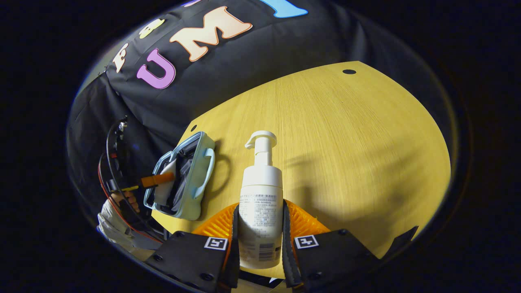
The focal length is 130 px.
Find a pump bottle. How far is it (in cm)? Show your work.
Position in the image: (261, 195)
Edge pixels: (239, 199), (283, 200)
Size in the image = √((283 − 239)² + (200 − 199)²) = 44 px
Physical size ≈ 4.2 cm
Depth = focal length × physical size / size in the image = 130 × 4.2 / 44 = 12.4 cm
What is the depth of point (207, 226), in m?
0.09
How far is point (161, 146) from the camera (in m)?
0.98
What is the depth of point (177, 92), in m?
0.63
